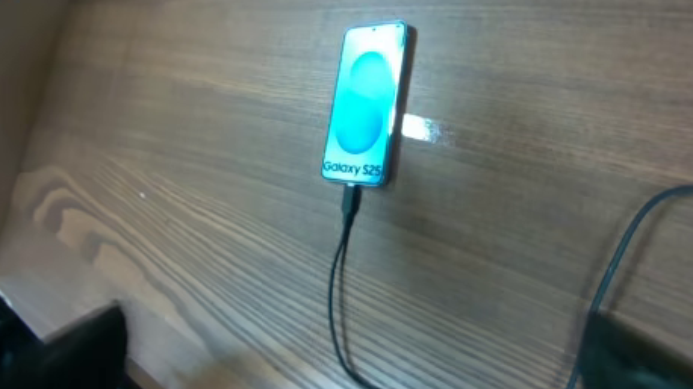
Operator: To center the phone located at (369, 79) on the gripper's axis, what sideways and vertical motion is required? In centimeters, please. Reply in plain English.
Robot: The alignment correction needed for the phone located at (369, 79) in the end effector's frame is 1.2 cm right and 5.0 cm down.
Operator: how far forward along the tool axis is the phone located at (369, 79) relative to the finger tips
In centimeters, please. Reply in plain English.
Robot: Only counting the approach direction, the phone located at (369, 79) is forward of the fingertip plane by 35.0 cm.
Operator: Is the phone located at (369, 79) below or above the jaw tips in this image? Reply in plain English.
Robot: In the image, the phone located at (369, 79) is above the jaw tips.
